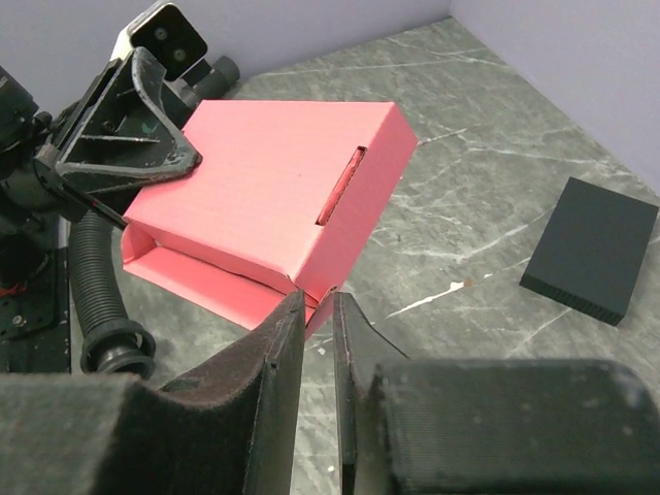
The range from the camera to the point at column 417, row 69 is 73.1cm.
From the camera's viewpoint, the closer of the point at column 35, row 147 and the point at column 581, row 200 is the point at column 35, row 147.
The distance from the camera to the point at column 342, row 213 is 16.1cm.
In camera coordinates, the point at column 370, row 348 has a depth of 9.2cm.
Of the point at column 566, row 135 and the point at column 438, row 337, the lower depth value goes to the point at column 438, row 337.
